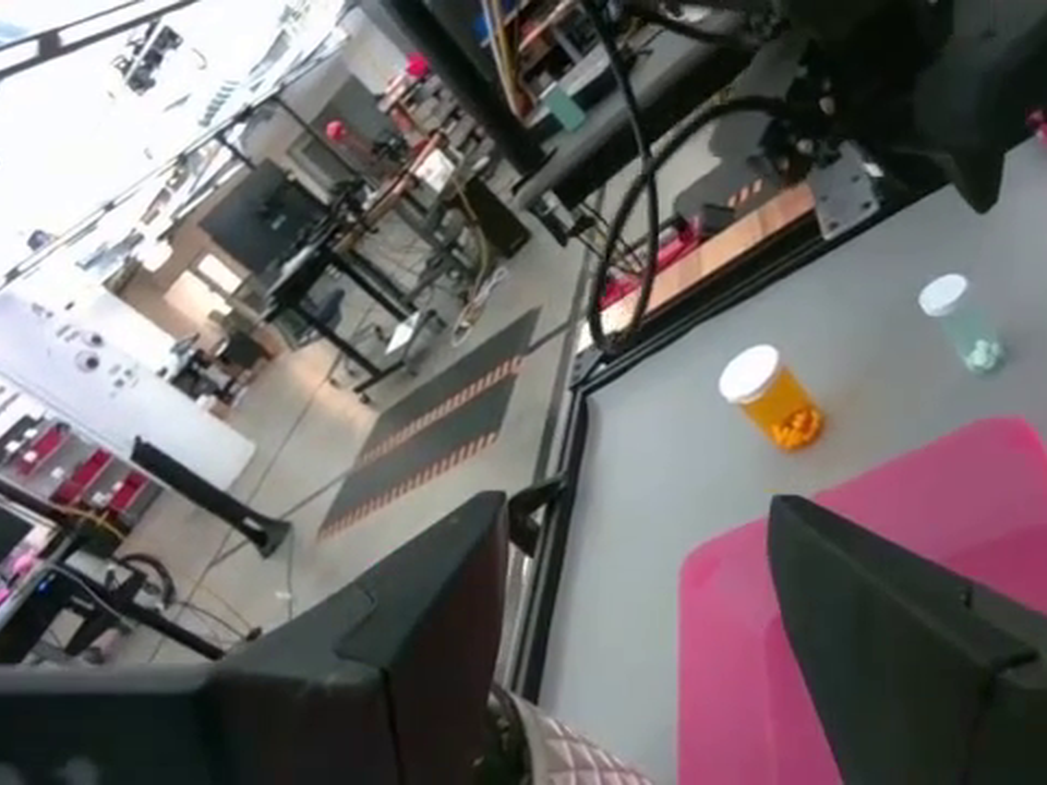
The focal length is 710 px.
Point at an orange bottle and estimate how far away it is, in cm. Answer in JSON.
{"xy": [773, 402], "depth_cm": 46.3}
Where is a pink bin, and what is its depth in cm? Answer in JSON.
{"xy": [987, 520], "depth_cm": 34.1}
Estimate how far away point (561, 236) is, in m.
1.039
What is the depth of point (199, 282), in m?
4.602
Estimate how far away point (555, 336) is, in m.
3.234
